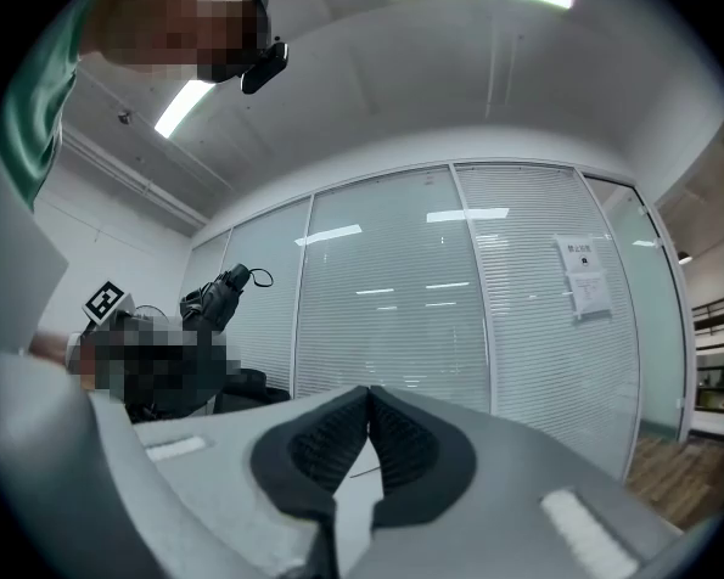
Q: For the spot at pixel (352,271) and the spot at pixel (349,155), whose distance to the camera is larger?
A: the spot at pixel (349,155)
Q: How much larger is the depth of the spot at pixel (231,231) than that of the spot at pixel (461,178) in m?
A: 0.72 m
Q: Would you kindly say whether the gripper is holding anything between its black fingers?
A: No, the gripper does not appear to be holding any object.
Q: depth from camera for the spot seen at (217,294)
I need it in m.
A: 0.25 m
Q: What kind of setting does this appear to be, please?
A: An indoor office-like space
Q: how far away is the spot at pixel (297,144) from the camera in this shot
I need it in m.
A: 2.01 m
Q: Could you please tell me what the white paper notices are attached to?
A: The paper notices are on a glass partition panel, next to the doorway on the right.
